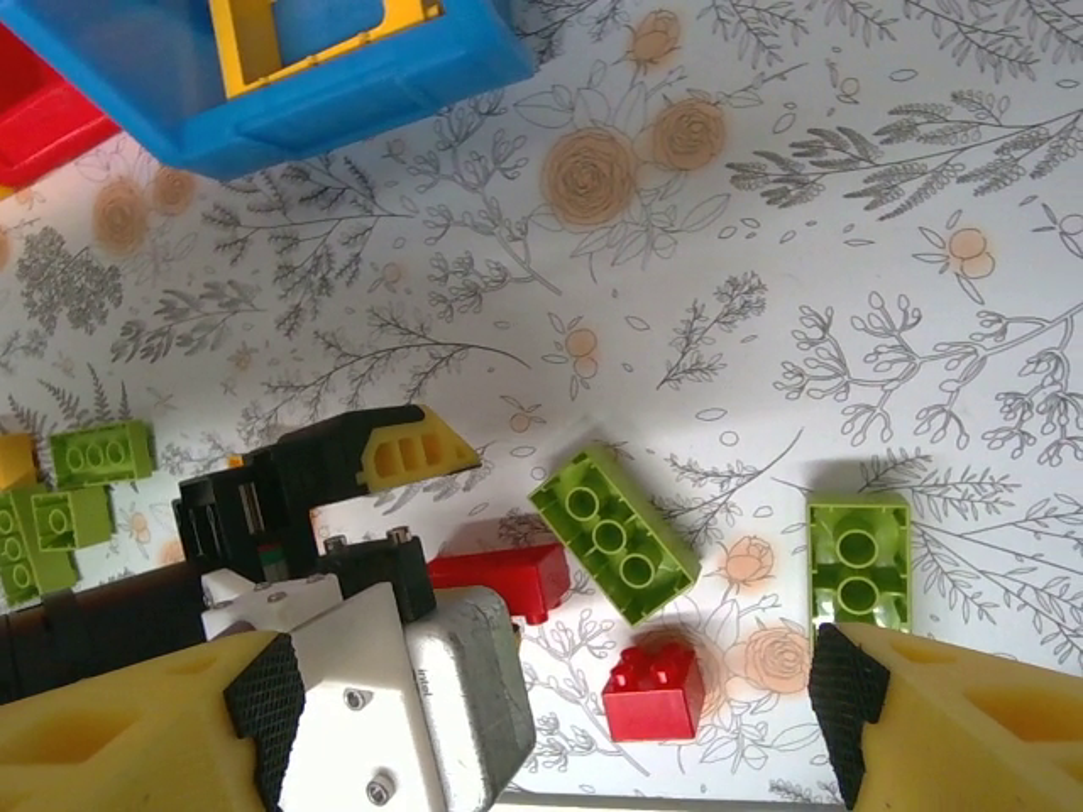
Let me check the distance from the green lego at (x=593, y=506) to the green brick at (x=104, y=455). No need to be exact.
Answer:
275 mm
The green lego at (x=593, y=506) width? No need to be exact.
Answer:
35 mm
how long the green lego at (x=593, y=506) in real life
No need to be exact.
Answer:
63 mm
Which of the green brick at (x=104, y=455) and the green lego at (x=593, y=506) is at the greater distance from the camera?
Answer:
the green brick
